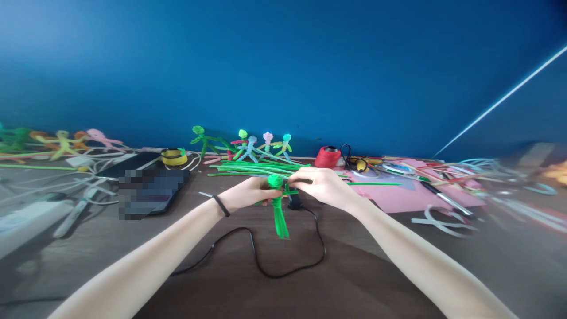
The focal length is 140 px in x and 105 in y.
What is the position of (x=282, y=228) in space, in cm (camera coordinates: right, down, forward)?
(0.7, 15.3, 24.2)

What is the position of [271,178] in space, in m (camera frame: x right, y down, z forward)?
(-0.012, 0.042, 0.249)

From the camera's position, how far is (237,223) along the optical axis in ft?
0.911

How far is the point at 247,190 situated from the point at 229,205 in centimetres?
3.7

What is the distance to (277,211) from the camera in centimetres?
25.1

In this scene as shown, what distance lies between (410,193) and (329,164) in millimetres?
237

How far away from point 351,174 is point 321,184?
292 millimetres

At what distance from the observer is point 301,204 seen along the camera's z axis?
0.319 m

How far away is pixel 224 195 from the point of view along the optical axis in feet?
0.681

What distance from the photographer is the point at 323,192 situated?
0.715 feet

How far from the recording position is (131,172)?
395 mm

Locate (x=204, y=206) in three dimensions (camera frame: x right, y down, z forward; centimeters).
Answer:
(-10.2, 8.3, 19.5)

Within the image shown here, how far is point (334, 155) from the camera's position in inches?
17.10

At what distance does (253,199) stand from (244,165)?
24.4cm

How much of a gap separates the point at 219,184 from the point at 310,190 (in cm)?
25.7

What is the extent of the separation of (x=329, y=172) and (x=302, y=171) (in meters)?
0.042

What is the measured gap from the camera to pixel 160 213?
282 millimetres

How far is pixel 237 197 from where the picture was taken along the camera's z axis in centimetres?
20.5
